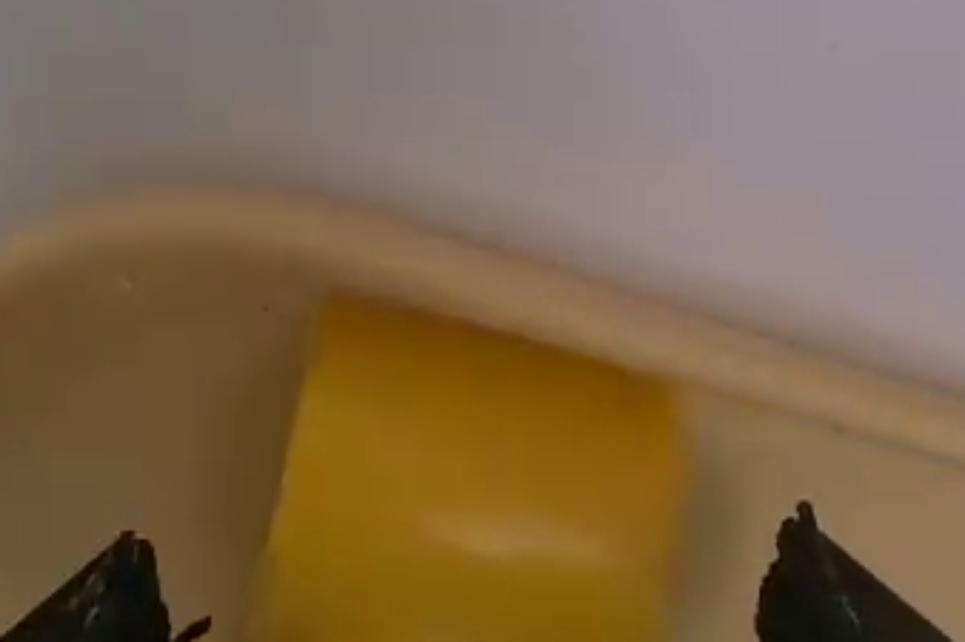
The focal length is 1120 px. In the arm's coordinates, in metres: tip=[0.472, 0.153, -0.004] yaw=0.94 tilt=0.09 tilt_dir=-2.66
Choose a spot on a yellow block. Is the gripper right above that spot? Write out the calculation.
Yellow block: pixel (481, 486)
Where the gripper would land: (447, 600)
Gap right in the picture ≈ 0.003 m
Gap up in the picture ≈ 0.017 m
Picture right, in the arm's axes = (cos(yaw), sin(yaw)) = (cos(0.94), sin(0.94)) = (0.590, 0.808)
Picture up, in the arm's axes = (-sin(yaw), cos(yaw)) = (-0.808, 0.590)
Move = gap right * picture right + gap up * picture up = 0.003 * (0.590, 0.808) + 0.017 * (-0.808, 0.590) = (-0.012, 0.012) m
New position = tip + move = (0.472, 0.153) + (-0.012, 0.012) = (0.460, 0.165) m
Length of the move = sqrt((-0.012)^2 + 0.012^2) = 0.017 m
Lined up (within 0.02 m)? 0.017 < 0.02, so yes
